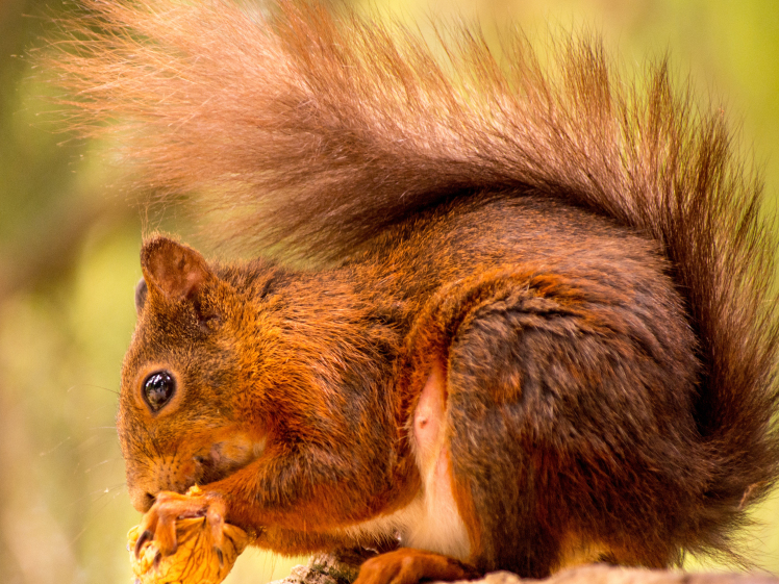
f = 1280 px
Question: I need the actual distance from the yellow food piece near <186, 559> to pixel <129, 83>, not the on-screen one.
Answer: Approximately 0.145 m.

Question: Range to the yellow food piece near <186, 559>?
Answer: Approximately 0.318 m.

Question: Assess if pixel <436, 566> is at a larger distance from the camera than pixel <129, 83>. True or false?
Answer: False.

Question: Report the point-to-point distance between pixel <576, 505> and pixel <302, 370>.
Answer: Approximately 0.082 m.

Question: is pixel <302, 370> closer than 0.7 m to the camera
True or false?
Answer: True.

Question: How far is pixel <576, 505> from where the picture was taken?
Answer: Approximately 0.310 m.

